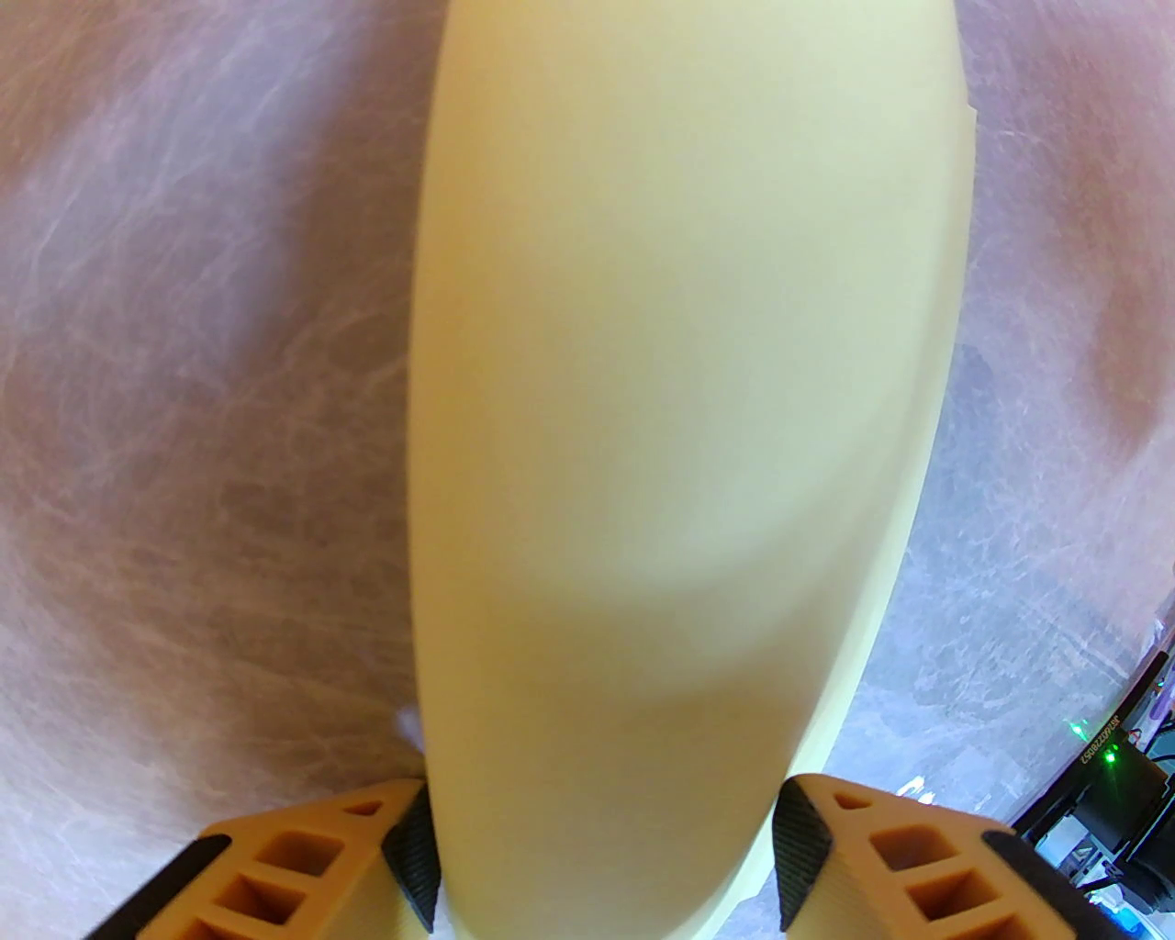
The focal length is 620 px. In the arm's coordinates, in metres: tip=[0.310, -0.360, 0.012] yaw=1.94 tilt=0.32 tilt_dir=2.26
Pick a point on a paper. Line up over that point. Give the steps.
Paper: at (678, 412)
Spot straight below the gripper: (556, 777)
Offset right in the picture ~ 0.007 m
Offset up in the picture ~ 0.063 m
Picture right, in the arm's axes = (cos(yaw), sin(yaw)) = (cos(1.94), sin(1.94)) = (-0.361, 0.933)
Picture up, in the arm's axes = (-sin(yaw), cos(yaw)) = (-0.933, -0.361)
Move = offset right * picture right + offset up * picture up = 0.007 * (-0.361, 0.933) + 0.063 * (-0.933, -0.361) = (-0.061, -0.016) m
Goal = tip + move = (0.310, -0.360) + (-0.061, -0.016) = (0.249, -0.376) m
Distance to move = sqrt((-0.061)**2 + (-0.016)**2) = 0.063 m
Lined up to begin with (within 0.02 m)? 0.063 >= 0.02, so no
